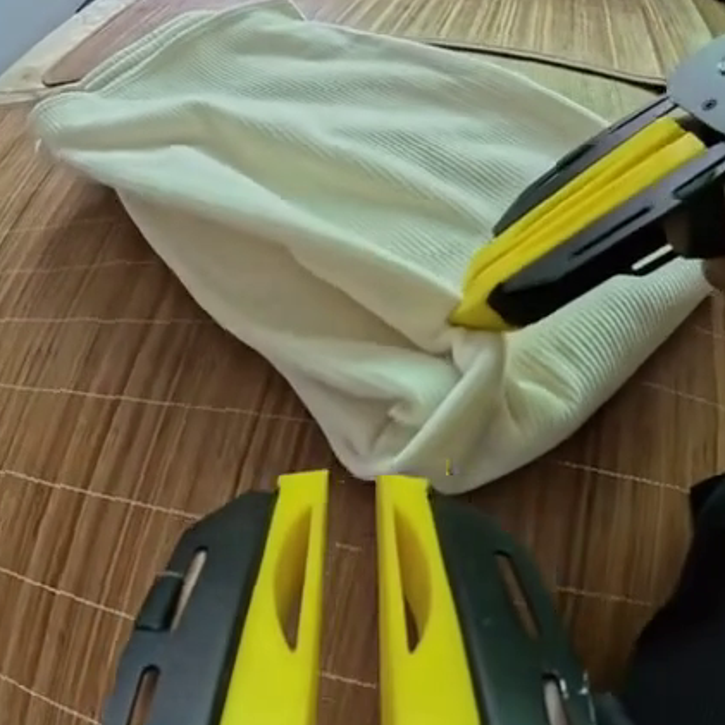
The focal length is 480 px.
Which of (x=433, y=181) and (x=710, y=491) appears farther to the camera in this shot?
(x=433, y=181)

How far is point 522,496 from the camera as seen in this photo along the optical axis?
295mm

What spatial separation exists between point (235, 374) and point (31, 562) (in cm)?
22.5

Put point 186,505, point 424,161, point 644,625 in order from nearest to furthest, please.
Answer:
point 644,625 → point 186,505 → point 424,161

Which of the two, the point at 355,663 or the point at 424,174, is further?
the point at 424,174

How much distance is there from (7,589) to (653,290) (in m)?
0.536

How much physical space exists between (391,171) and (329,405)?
21.6 cm

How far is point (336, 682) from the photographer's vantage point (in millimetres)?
245

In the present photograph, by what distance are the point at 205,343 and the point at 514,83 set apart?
14.33 inches

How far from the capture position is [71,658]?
267mm

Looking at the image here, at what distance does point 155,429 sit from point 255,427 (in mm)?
83

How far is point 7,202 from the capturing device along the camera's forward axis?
55.2cm

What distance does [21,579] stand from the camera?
301 millimetres

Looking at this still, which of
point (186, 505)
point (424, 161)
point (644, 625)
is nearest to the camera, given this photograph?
point (644, 625)

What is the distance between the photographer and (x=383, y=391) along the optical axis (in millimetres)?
276

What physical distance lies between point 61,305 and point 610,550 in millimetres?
520

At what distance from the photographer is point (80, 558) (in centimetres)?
30.6

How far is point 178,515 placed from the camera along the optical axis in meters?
0.315

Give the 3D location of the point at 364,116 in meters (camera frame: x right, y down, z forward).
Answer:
(0.003, -0.230, 0.432)

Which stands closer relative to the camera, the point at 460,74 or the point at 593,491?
the point at 593,491

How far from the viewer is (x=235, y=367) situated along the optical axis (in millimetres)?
369

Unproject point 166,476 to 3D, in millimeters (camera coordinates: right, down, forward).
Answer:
(-145, 78, 331)

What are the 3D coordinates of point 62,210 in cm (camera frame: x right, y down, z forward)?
(-34.8, -19.9, 51.2)
